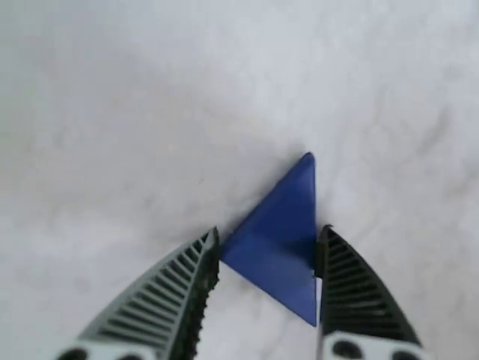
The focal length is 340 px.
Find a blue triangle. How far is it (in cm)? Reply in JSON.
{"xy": [270, 249], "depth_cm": 11.4}
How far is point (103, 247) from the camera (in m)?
0.116
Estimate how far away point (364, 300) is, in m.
0.088
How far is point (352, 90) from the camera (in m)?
0.104
